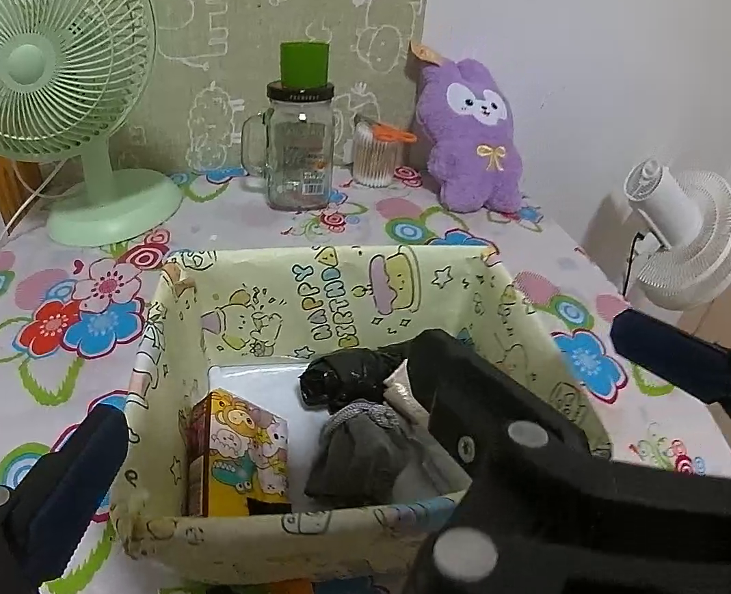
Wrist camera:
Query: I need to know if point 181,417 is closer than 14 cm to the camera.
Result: No.
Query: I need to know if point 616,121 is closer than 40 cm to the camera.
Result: No.
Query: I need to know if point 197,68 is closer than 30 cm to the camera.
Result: No.
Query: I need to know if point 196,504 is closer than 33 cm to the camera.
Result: Yes.
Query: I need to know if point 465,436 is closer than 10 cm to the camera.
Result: Yes.
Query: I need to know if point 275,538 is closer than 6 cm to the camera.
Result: No.
